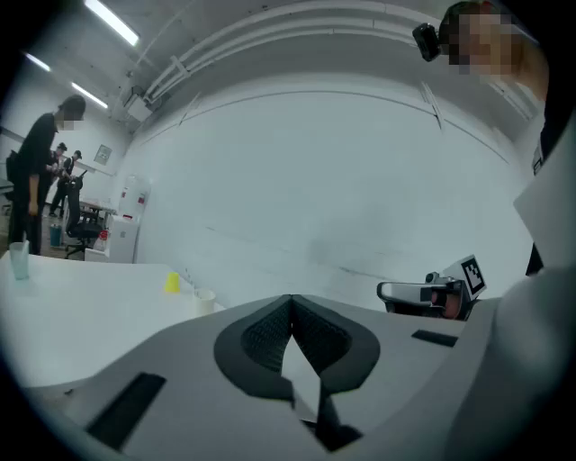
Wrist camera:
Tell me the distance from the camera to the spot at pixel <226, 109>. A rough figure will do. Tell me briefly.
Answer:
Looks like 91 cm.
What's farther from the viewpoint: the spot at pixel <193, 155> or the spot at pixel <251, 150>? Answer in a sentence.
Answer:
The spot at pixel <193, 155> is the more distant one.
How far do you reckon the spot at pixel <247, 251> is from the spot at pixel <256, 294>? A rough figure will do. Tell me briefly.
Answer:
Best guess: 21 cm.
